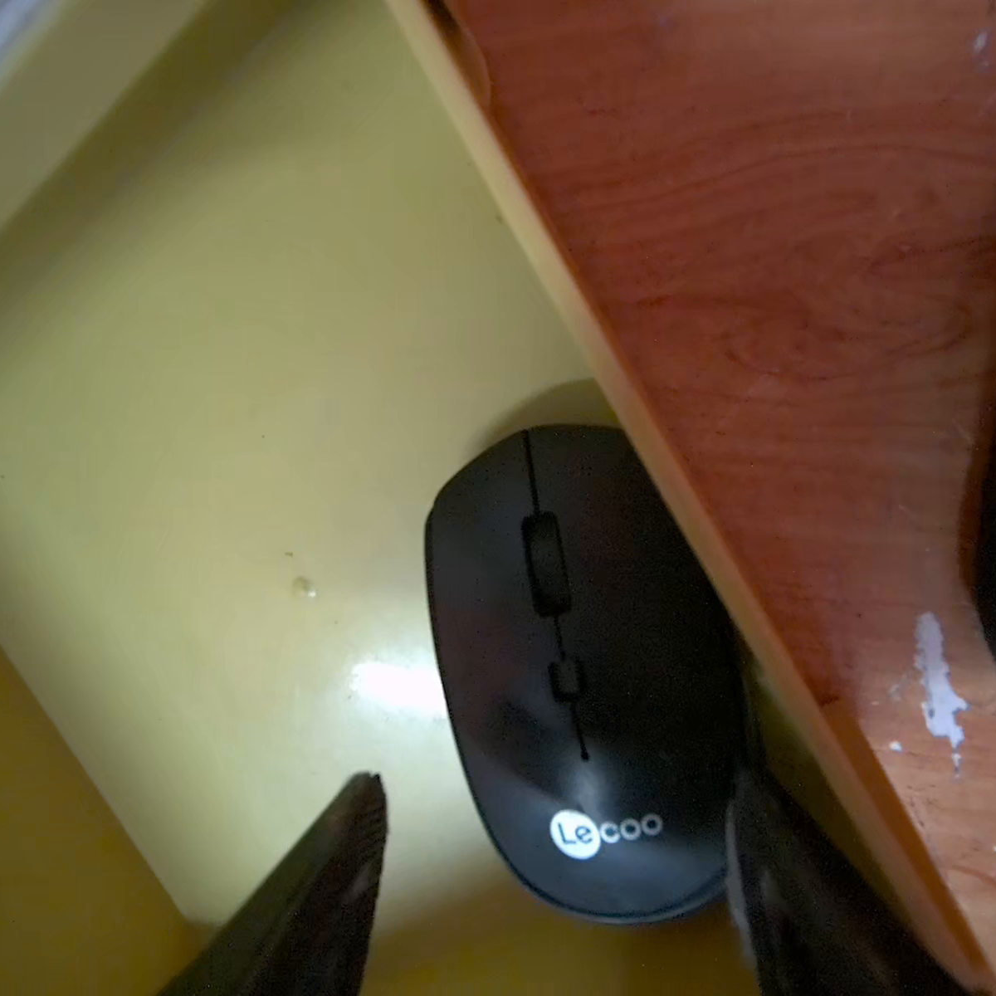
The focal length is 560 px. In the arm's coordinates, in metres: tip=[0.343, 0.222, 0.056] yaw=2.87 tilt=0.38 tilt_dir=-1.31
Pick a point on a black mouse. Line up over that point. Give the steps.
Black mouse: at (575, 673)
Spot straight below the gripper: (573, 791)
Error right in the image ~ 0.000 m
Error up in the image ~ 0.019 m
Image right, in the arm's axes = (cos(yaw), sin(yaw)) = (cos(2.87), sin(2.87)) = (-0.963, 0.268)
Image up, in the arm's axes = (-sin(yaw), cos(yaw)) = (-0.268, -0.963)
Move = error right * image right + error up * image up = 0.000 * (-0.963, 0.268) + 0.019 * (-0.268, -0.963) = (-0.005, -0.018) m
New position = tip + move = (0.343, 0.222) + (-0.005, -0.018) = (0.338, 0.204) m
Distance to move = sqrt((-0.005)**2 + (-0.018)**2) = 0.019 m
Lined up before the move (within 0.02 m)? 0.019 < 0.02, so yes
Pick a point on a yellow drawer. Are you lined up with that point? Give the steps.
Yellow drawer: at (172, 388)
Spot straight below the gripper: (573, 791)
Error right in the image ~ -0.107 m
Error up in the image ~ 0.067 m
Image right, in the arm's axes = (cos(yaw), sin(yaw)) = (cos(2.87), sin(2.87)) = (-0.963, 0.268)
Image up, in the arm's axes = (-sin(yaw), cos(yaw)) = (-0.268, -0.963)
Move = error right * image right + error up * image up = -0.107 * (-0.963, 0.268) + 0.067 * (-0.268, -0.963) = (0.085, -0.093) m
New position = tip + move = (0.343, 0.222) + (0.085, -0.093) = (0.428, 0.129) m
Distance to move = sqrt(0.085**2 + (-0.093)**2) = 0.126 m
Lined up (within 0.02 m)? 0.126 >= 0.02, so no
